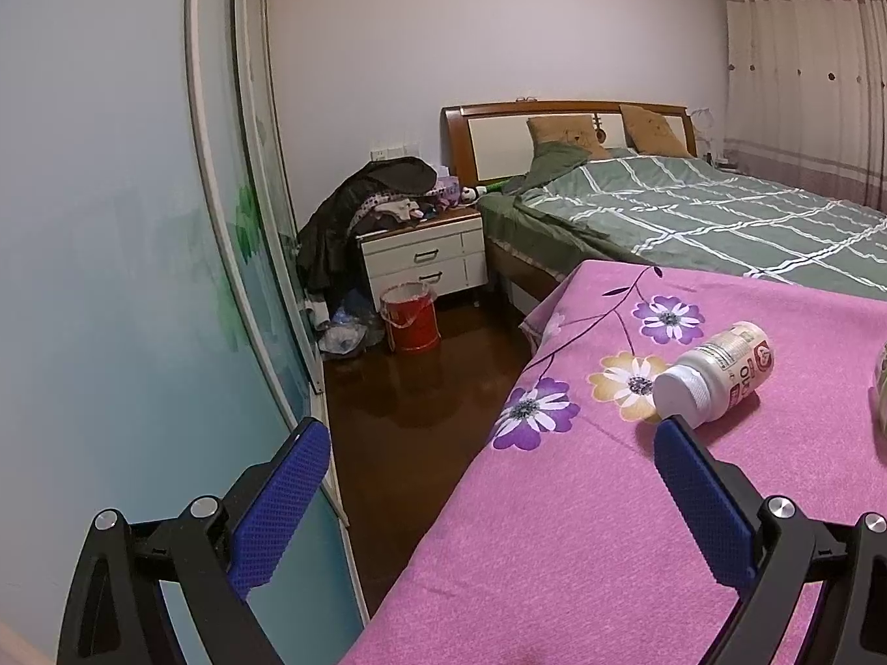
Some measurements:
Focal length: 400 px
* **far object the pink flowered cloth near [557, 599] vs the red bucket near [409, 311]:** red bucket
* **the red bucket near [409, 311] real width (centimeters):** 21.9
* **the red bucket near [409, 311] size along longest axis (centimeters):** 31.1
